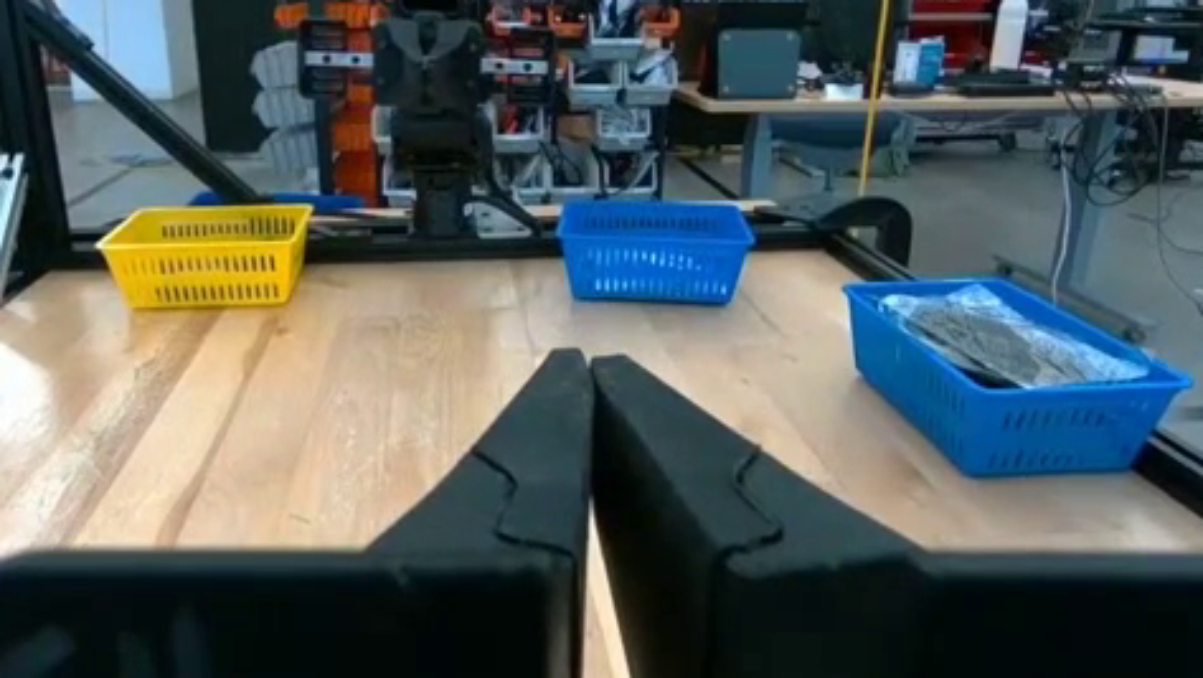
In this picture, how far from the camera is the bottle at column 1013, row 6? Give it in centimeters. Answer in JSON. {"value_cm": 271.5}
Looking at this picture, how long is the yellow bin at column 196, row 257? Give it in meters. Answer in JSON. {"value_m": 0.149}
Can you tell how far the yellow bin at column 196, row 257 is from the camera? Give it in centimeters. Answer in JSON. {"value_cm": 64.4}
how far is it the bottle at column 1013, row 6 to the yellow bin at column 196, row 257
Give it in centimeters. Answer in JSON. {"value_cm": 294.9}
